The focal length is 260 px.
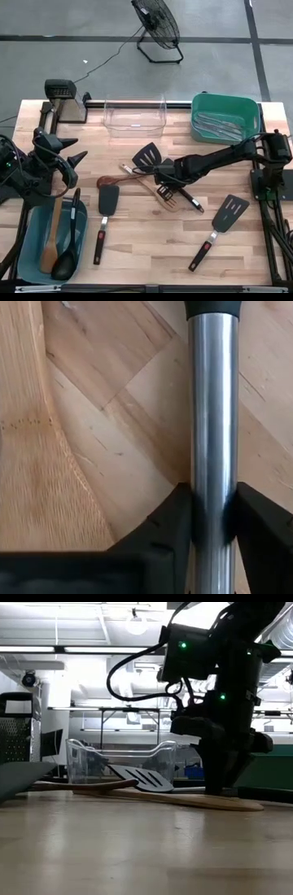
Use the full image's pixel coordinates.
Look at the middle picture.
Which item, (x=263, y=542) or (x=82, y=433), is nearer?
(x=263, y=542)

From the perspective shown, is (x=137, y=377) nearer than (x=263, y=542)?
No

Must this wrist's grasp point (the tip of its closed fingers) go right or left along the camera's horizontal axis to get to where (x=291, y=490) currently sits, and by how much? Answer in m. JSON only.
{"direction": "right", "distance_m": 0.025}

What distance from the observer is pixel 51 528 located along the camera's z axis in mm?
104

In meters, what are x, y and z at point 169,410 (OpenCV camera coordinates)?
(0.008, -0.013, 0.092)

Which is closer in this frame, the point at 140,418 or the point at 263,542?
the point at 263,542

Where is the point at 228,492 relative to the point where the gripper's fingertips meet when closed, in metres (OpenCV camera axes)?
(0.000, -0.003, -0.018)

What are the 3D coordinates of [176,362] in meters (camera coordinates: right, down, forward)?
(0.010, -0.029, 0.089)

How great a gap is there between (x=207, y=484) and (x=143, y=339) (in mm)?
53

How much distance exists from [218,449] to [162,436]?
0.067 feet

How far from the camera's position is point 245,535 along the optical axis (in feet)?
0.269

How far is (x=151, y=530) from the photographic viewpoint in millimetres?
67

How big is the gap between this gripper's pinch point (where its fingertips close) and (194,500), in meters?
0.018

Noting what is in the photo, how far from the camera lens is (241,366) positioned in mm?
85

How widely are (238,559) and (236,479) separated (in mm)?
36

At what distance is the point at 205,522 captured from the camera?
0.089 m

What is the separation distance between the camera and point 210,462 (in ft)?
0.286

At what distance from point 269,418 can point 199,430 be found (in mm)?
26

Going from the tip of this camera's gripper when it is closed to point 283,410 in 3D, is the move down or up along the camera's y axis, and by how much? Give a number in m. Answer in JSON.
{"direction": "up", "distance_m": 0.031}

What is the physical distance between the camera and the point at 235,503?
9.0cm

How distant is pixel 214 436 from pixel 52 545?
7.2 cm

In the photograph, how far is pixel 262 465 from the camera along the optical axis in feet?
0.295

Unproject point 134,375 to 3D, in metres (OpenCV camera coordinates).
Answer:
(-0.004, -0.025, 0.092)

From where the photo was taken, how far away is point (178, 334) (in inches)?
3.43

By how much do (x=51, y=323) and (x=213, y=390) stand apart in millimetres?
58
